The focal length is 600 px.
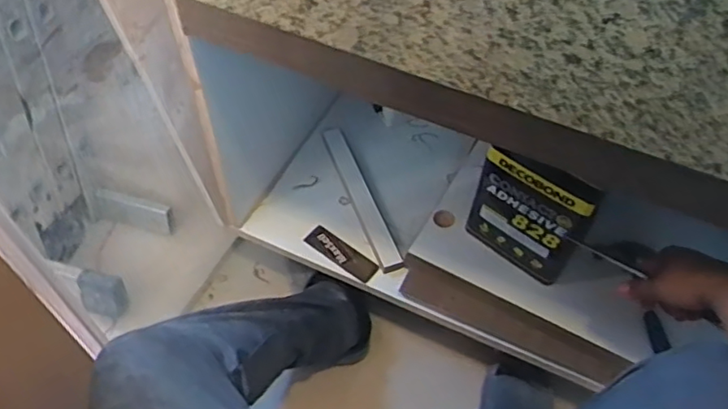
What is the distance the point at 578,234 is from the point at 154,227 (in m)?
0.79

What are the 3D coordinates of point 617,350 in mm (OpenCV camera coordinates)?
(360, 209, 848)

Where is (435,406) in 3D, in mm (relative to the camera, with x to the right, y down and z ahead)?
(118, 338, 992)

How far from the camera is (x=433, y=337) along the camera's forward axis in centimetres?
102.2

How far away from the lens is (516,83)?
0.49 meters

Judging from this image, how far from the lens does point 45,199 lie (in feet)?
3.36

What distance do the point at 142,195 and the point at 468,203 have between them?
0.62 meters

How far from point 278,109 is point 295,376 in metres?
0.45

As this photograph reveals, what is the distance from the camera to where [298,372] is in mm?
1006

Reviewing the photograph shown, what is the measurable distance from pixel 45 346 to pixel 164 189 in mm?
497

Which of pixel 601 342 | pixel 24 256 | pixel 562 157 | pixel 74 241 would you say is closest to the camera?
pixel 562 157

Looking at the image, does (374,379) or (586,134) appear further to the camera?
(374,379)

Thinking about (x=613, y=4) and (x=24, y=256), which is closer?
(x=613, y=4)

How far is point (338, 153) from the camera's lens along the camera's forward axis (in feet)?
3.57

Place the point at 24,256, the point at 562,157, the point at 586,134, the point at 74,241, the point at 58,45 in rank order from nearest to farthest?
the point at 586,134
the point at 562,157
the point at 24,256
the point at 58,45
the point at 74,241

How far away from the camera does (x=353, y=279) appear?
0.94m

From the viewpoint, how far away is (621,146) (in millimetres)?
492

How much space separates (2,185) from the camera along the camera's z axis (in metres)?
0.91

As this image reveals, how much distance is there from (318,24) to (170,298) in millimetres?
717

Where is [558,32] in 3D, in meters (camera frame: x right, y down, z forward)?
(0.143, -0.127, 0.438)

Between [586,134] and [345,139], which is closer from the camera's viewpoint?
[586,134]

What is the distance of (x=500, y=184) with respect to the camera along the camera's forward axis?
0.82 metres

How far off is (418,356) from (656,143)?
0.65 meters
